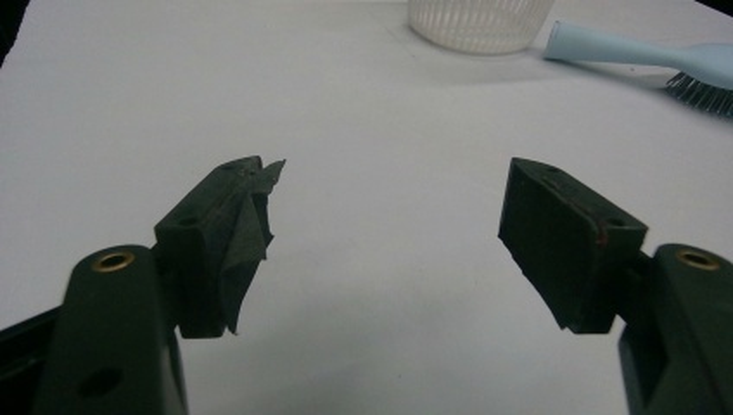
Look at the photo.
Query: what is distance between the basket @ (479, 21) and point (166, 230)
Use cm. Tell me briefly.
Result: Straight line: 31.1 centimetres.
